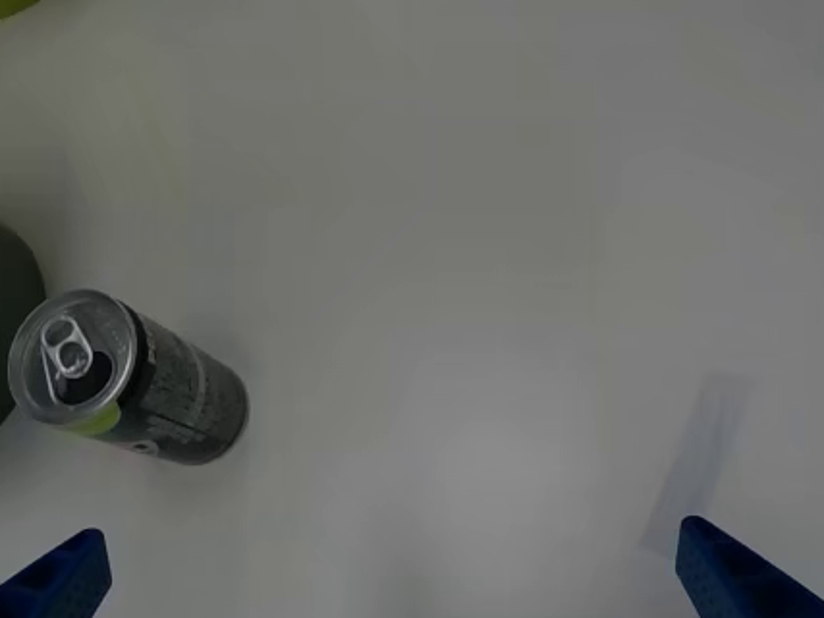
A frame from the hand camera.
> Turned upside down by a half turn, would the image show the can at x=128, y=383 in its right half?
yes
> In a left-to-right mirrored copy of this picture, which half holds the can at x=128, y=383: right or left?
right
